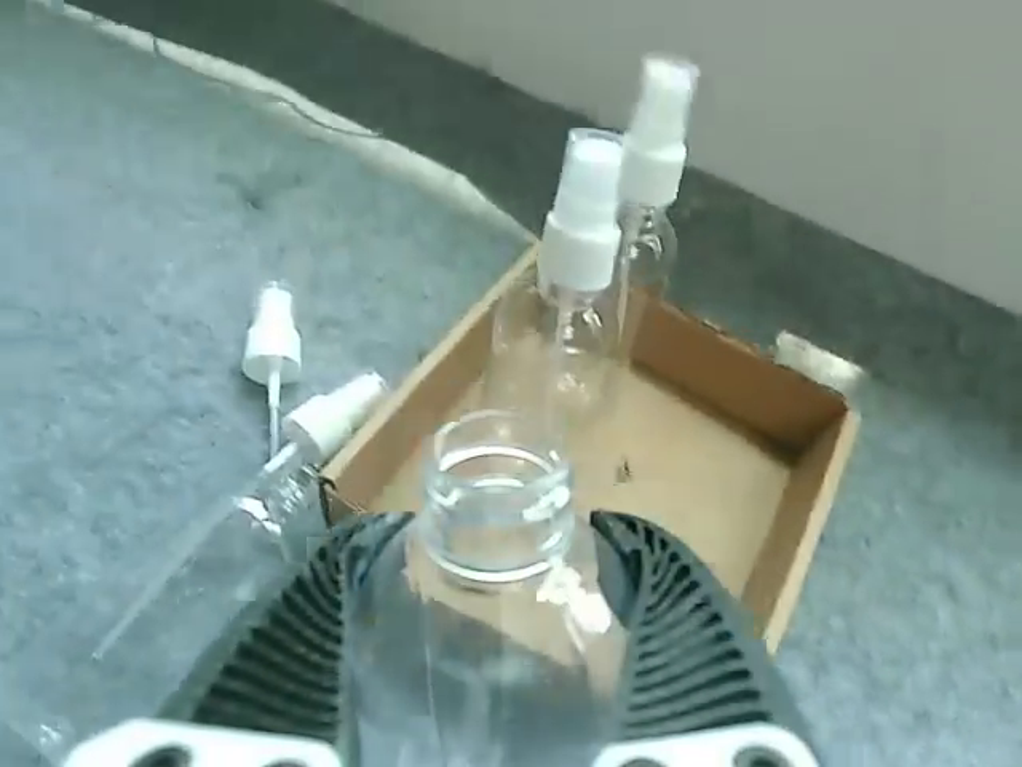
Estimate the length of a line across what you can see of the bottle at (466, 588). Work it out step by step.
Real size ≈ 3.5 cm
Edge pixels: (356, 588), (599, 588)
Apparent size = 599 - 356 = 243 px
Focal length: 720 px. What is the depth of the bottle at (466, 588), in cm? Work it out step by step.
Distance from the camera = focal length · real size / apparent size = 720 · 3.5 / 243 = 10.4 cm
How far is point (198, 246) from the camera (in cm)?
34.1
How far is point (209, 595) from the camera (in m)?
0.25
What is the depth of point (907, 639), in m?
0.28
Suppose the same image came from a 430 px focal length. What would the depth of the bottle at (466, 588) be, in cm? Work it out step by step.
Distance from the camera = focal length · real size / apparent size = 430 · 3.5 / 243 = 6.2 cm
